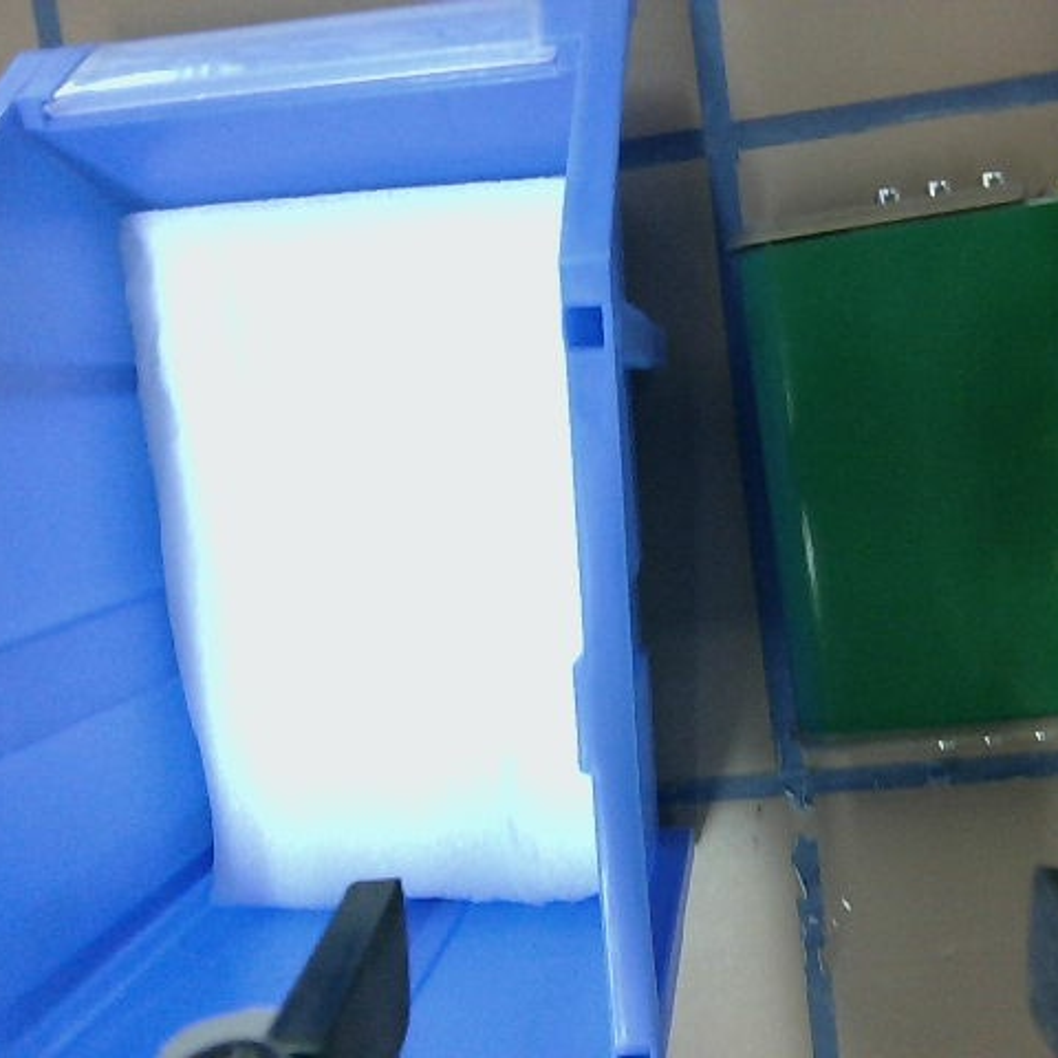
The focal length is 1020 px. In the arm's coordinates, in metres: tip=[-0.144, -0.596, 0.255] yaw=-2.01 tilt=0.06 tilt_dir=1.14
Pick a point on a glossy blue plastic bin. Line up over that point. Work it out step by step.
Glossy blue plastic bin: pixel (82, 942)
Spot straight below the gripper: (703, 608)
Error right in the image ≈ -0.206 m
Error up in the image ≈ -0.092 m
Image right, in the arm's axes = (cos(yaw), sin(yaw)) = (cos(-2.01), sin(-2.01)) = (-0.425, -0.905)
Image up, in the arm's axes = (-sin(yaw), cos(yaw)) = (0.905, -0.425)
Move = error right × image right + error up × image up = -0.206 × (-0.425, -0.905) + (-0.092) × (0.905, -0.425) = (0.004, 0.226) m
New position = tip + move = (-0.144, -0.596) + (0.004, 0.226) = (-0.140, -0.370) m
Distance to move = √(0.004² + 0.226²) = 0.226 m
Lined up before the move (within 0.02 m)? 0.226 ≥ 0.02, so no
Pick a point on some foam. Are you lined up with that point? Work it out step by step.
Foam: pixel (351, 353)
Spot straight below the gripper: (703, 608)
Error right in the image ≈ -0.125 m
Error up in the image ≈ 0.101 m
Image right, in the arm's axes = (cos(yaw), sin(yaw)) = (cos(-2.01), sin(-2.01)) = (-0.425, -0.905)
Image up, in the arm's axes = (-sin(yaw), cos(yaw)) = (0.905, -0.425)
Move = error right × image right + error up × image up = -0.125 × (-0.425, -0.905) + 0.101 × (0.905, -0.425) = (0.145, 0.070) m
New position = tip + move = (-0.144, -0.596) + (0.145, 0.070) = (0.001, -0.526) m
Distance to move = √(0.145² + 0.070²) = 0.161 m
Lined up (within 0.02 m)? 0.161 ≥ 0.02, so no
